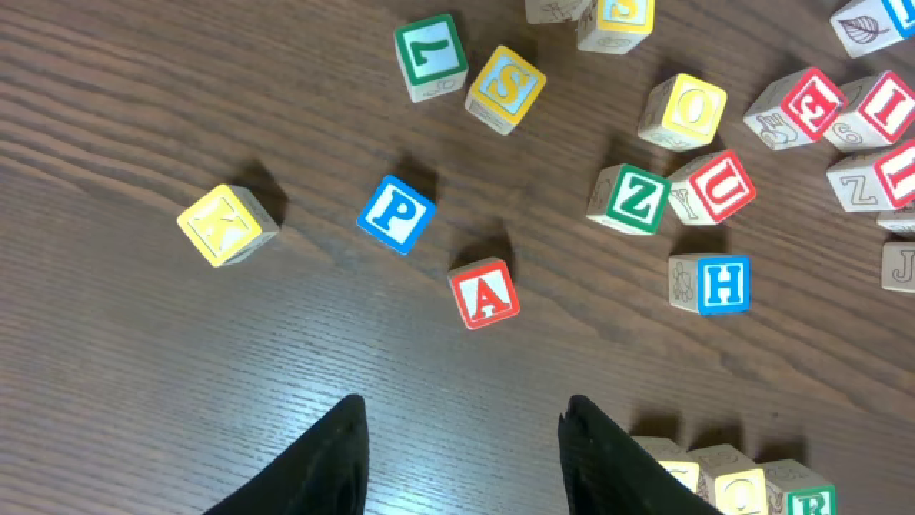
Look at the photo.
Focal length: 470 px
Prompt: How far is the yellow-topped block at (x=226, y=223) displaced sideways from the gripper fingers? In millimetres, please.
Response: 113 millimetres to the left to line up with the yellow-topped block at (x=226, y=223).

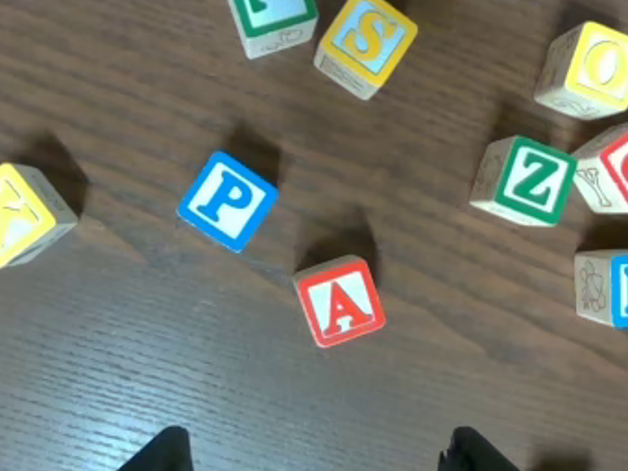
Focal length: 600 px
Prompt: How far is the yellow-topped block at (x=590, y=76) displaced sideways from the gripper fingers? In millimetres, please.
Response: 115 millimetres to the right to line up with the yellow-topped block at (x=590, y=76).

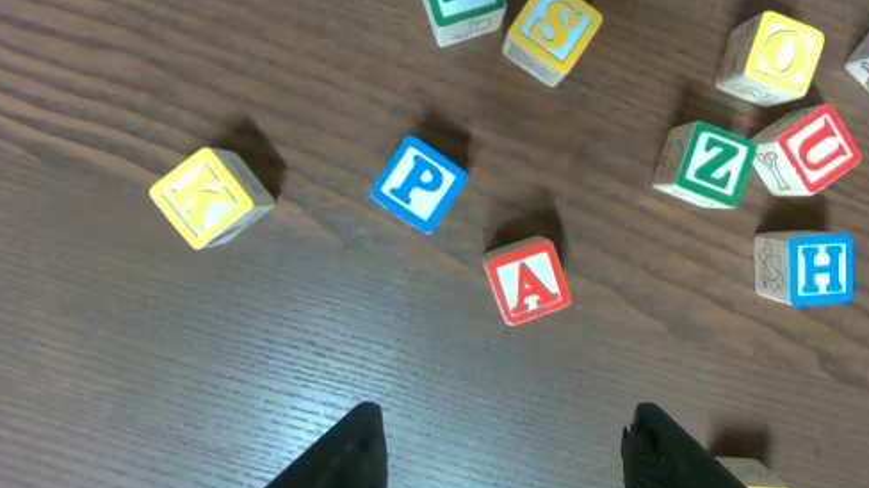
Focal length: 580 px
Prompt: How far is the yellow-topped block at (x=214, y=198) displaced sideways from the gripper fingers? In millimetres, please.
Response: 113 millimetres to the left to line up with the yellow-topped block at (x=214, y=198).

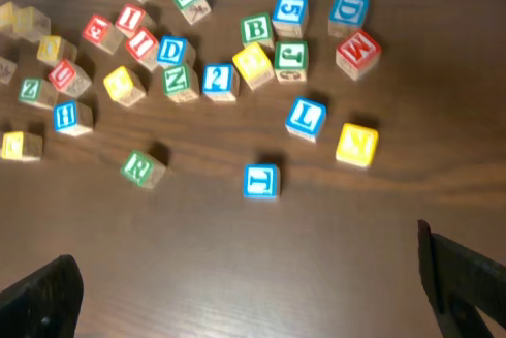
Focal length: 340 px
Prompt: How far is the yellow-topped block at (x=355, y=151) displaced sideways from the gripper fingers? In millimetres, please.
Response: 102 millimetres to the right to line up with the yellow-topped block at (x=355, y=151).

